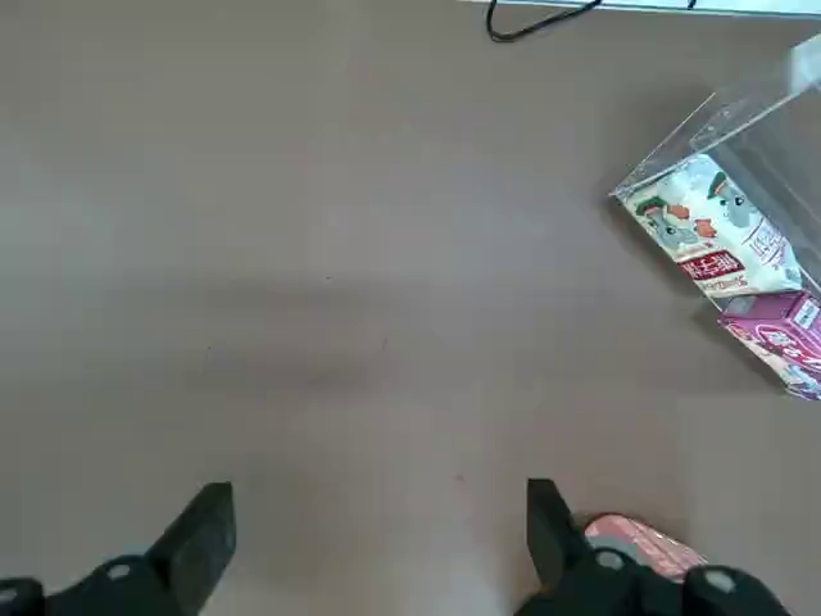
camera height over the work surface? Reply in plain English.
It's 555 mm up.
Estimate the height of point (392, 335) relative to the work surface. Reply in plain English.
It's 0 mm up.
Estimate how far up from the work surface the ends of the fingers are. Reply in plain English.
The drop is 406 mm.
